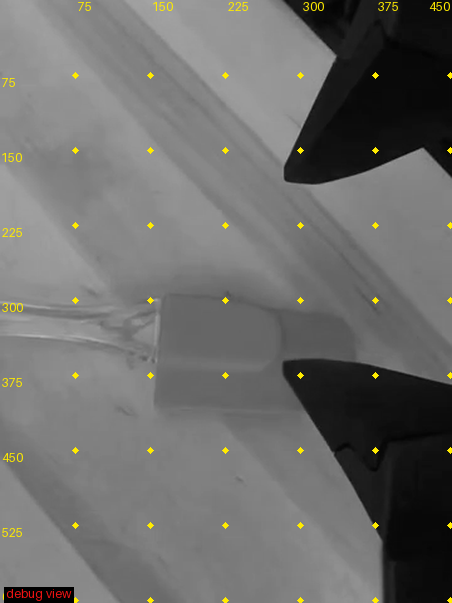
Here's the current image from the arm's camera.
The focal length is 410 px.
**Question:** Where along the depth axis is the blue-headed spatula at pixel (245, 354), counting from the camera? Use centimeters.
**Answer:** about 10.7cm

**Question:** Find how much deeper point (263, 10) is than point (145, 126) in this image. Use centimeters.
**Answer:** about 3.6cm

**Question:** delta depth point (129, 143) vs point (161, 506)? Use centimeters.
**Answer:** about 3.2cm

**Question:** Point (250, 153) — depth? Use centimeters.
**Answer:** about 14.3cm

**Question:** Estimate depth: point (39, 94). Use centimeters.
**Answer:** about 12.8cm

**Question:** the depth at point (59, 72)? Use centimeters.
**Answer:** about 13.3cm

